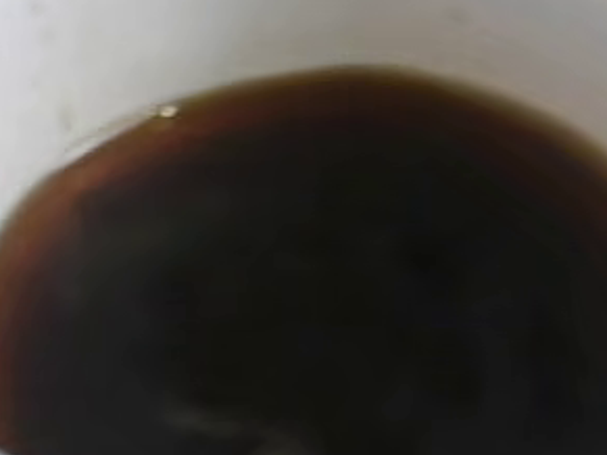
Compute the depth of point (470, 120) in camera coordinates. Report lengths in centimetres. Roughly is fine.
11 centimetres

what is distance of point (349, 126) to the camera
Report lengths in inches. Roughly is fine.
5 inches

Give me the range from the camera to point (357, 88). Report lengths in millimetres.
117 millimetres

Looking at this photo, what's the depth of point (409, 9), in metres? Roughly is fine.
0.11 metres

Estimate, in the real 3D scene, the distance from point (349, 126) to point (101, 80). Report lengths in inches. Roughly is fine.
1 inch

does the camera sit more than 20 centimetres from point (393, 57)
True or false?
false

